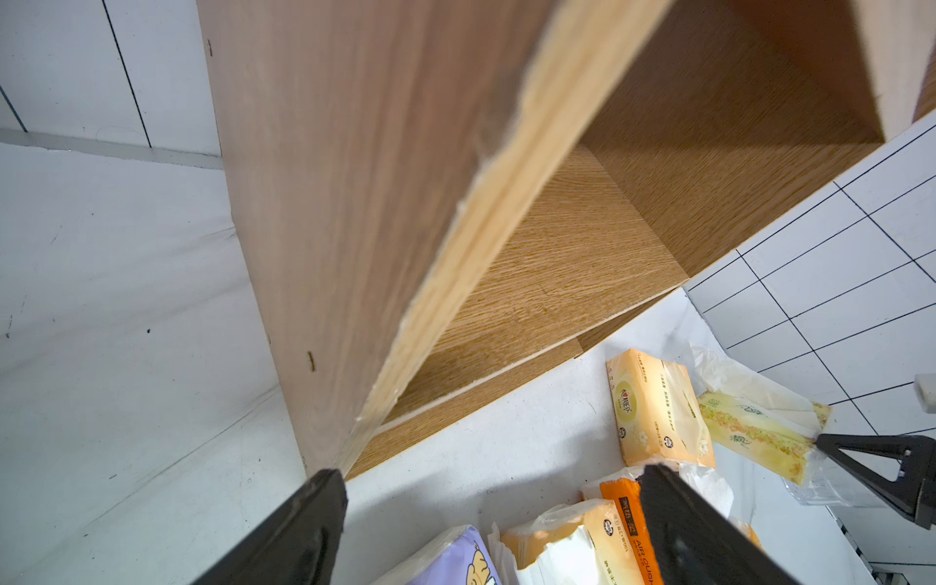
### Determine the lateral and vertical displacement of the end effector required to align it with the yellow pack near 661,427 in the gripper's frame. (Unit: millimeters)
right: 192 mm / down: 189 mm

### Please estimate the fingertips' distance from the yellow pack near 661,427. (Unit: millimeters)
329 mm

